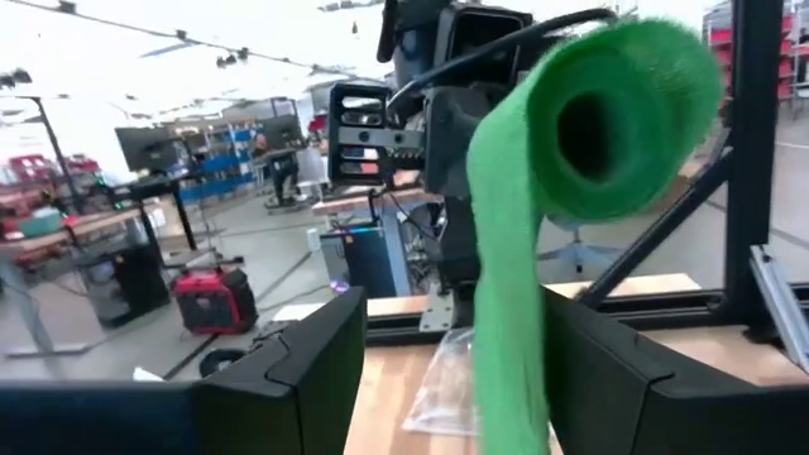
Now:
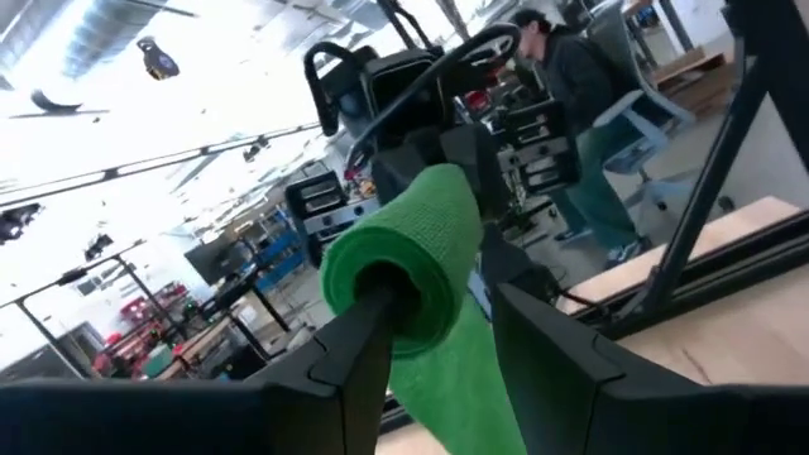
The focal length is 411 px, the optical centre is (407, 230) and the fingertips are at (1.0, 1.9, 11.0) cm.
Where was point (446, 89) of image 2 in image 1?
[520, 59]
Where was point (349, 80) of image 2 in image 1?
[426, 14]
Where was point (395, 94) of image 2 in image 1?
[475, 44]
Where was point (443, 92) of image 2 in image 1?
[517, 60]
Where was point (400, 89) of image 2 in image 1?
[481, 41]
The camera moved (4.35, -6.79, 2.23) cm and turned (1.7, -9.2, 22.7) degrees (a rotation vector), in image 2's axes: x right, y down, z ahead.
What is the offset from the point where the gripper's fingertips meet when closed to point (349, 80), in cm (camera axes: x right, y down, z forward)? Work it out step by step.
Same point in image 1: (426, 14)
Lens distortion: small
Corrected for the turn = (426, 14) rotated by (-1.7, 9.2, -22.7) degrees = (408, 25)
Shift in x = 408 - 349 = 59 px
Pixels from centre = 408 - 407 = 1 px
Depth = (focal length * move right - pixels from centre * move ahead) / shift = (411 * 4.35 - 1 * 2.23) / 59 = (1787.85 - 2.23) / 59 = 1785.62 / 59 = 30.3 cm
Right of the camera = (x - centre x) * depth / focal length = (349 - 407) * 30.3 / 411 = -4.3 cm
Down from the camera = (y - centre y) * depth / focal length = (80 - 230) * 30.3 / 411 = -11.1 cm
From the fingertips = (right, down, depth) - fingertips = (-4.3, -11.1, 30.3) - (1.0, 1.9, 11.0) = (-5.3, -13.0, 19.3) cm
Between the fingers? no
